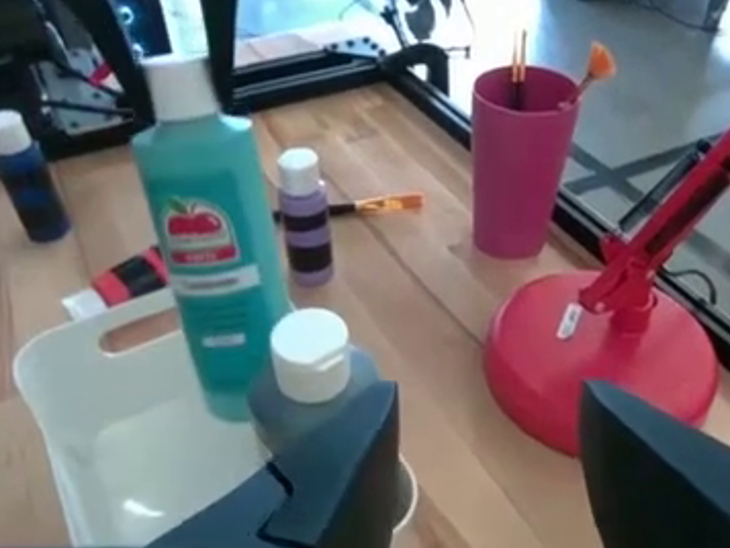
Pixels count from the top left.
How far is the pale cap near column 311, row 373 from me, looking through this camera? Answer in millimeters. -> 227 mm.
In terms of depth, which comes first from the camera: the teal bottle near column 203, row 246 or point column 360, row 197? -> The teal bottle near column 203, row 246.
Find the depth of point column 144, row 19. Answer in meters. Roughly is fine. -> 2.32 m.
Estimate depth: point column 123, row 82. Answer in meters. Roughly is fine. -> 0.27 m.
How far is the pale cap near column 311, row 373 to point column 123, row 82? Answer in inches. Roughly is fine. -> 5 in.
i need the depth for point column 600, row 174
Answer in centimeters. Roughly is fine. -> 214 cm.
